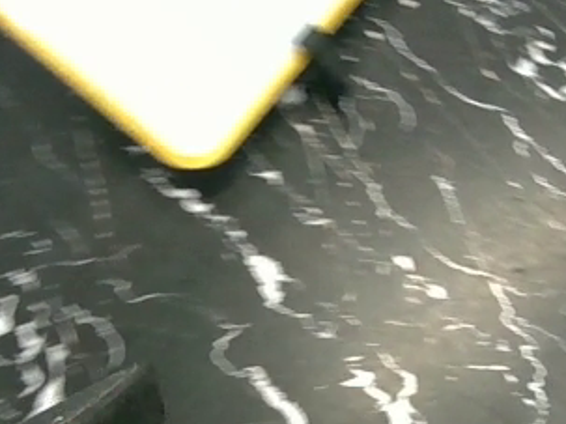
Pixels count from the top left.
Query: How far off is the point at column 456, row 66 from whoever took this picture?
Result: The depth of the point at column 456, row 66 is 39.2 cm.
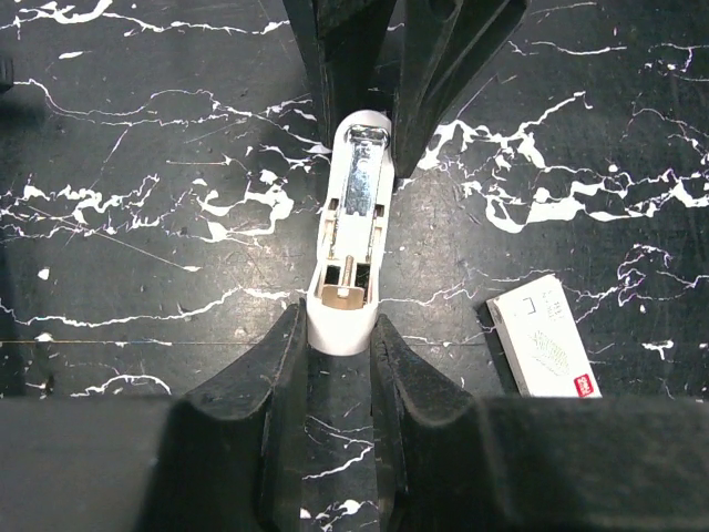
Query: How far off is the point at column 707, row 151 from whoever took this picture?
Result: The depth of the point at column 707, row 151 is 22.8 cm.
